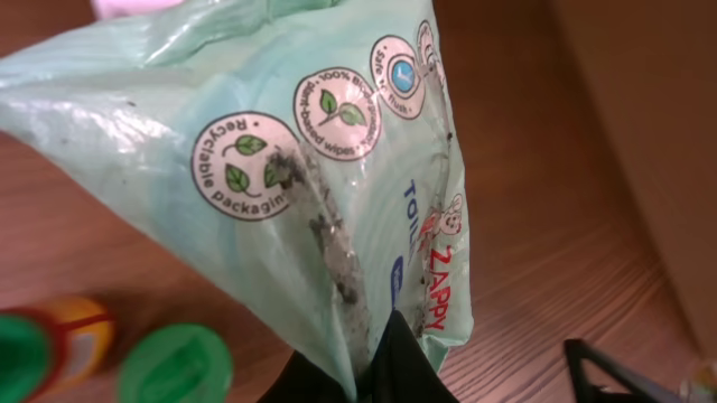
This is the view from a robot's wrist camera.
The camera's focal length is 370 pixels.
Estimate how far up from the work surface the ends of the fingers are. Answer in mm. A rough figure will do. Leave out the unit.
262
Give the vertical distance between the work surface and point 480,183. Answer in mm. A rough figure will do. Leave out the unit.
0
